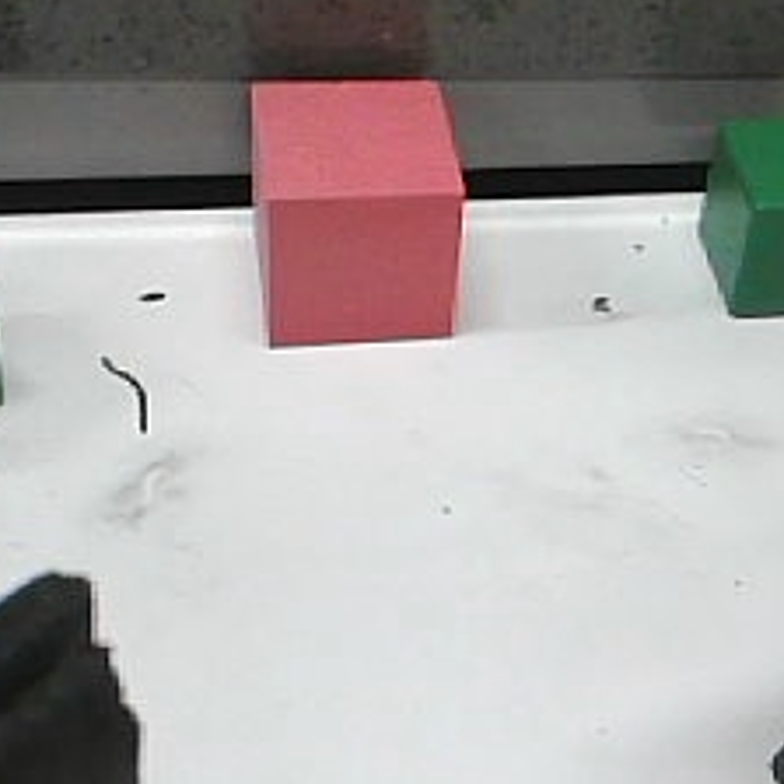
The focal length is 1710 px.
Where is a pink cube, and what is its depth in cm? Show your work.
Position in the image: (355, 159)
Opposite edges: (354, 82), (364, 341)
Size in pixels = sqrt((364 - 354)**2 + (341 - 82)**2) = 259 px
Actual size ~ 8.2 cm
Distance from the camera = focal length * actual size / size in pixels = 1710 * 8.2 / 259 = 54.1 cm
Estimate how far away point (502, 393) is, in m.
0.540
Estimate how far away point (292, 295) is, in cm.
52.8
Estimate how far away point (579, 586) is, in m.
0.485
